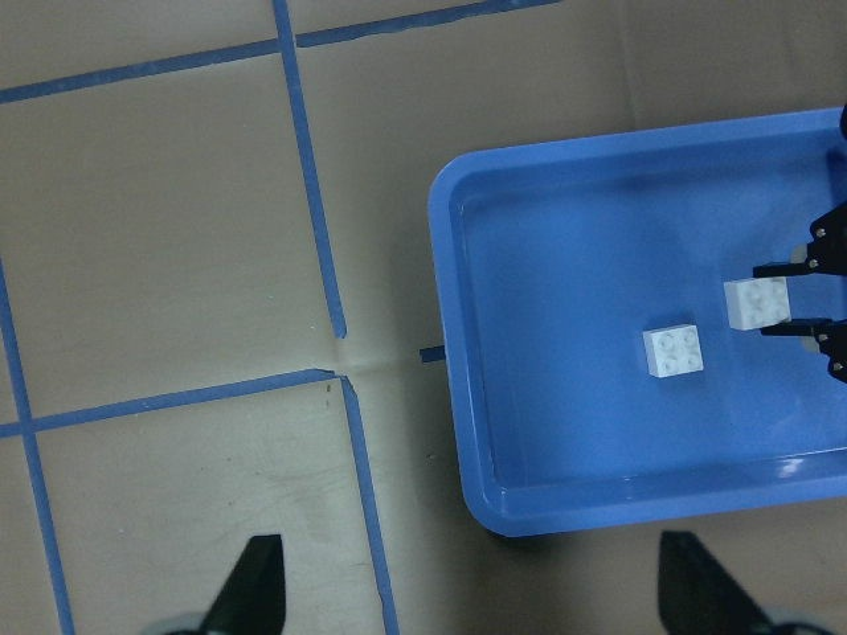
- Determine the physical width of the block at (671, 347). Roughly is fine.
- approx. 4 centimeters
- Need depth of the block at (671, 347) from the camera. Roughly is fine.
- approx. 43 centimeters
